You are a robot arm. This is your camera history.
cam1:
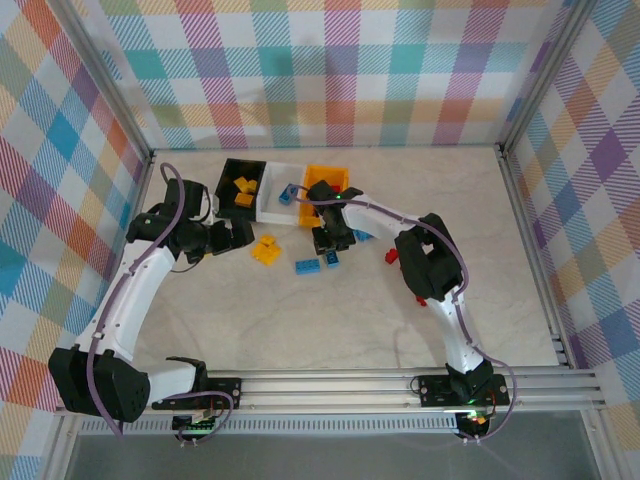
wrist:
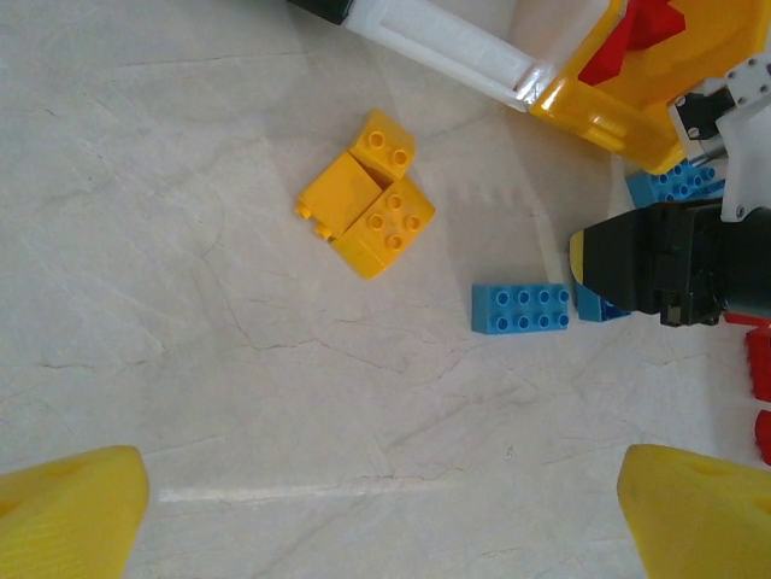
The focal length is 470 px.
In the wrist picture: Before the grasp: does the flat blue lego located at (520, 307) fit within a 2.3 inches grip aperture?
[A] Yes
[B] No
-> A
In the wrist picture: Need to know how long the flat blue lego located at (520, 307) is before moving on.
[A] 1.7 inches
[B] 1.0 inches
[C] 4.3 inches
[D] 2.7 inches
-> D
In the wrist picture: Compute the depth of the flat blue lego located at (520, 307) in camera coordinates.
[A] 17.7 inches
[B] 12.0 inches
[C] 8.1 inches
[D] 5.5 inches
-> B
